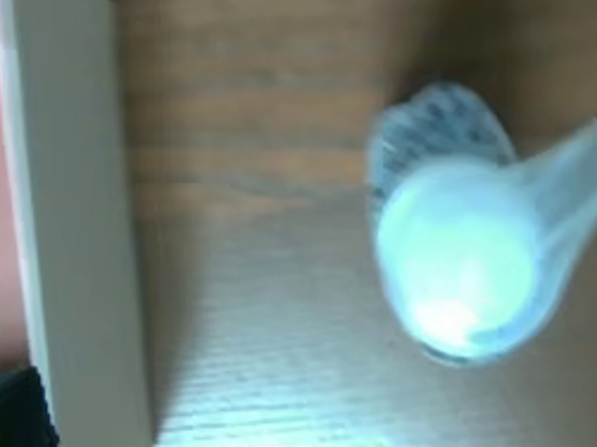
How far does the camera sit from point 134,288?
0.330m

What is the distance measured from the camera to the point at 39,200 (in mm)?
244

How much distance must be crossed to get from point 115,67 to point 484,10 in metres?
0.153

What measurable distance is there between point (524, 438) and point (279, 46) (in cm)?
19.1

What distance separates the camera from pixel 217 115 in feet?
1.053

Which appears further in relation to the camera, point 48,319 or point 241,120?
point 241,120

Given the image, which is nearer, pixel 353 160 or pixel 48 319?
pixel 48 319

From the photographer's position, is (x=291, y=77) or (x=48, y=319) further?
(x=291, y=77)

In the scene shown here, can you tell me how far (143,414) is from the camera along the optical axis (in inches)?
13.04

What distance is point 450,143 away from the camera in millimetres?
209

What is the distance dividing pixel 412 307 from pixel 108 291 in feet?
0.488

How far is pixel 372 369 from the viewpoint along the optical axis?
32.6 cm

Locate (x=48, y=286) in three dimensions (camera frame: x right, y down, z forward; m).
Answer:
(-0.076, 0.019, 0.250)

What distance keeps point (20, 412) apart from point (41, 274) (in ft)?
0.512

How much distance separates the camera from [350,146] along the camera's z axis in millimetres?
315

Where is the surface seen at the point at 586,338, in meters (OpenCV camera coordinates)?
(0.119, 0.047, 0.313)

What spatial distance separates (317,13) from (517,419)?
187 millimetres

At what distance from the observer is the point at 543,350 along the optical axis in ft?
1.037

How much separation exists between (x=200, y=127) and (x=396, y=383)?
134mm

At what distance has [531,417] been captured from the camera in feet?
1.050

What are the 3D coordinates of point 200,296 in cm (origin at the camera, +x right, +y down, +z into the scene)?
(-3.9, 2.9, 33.1)
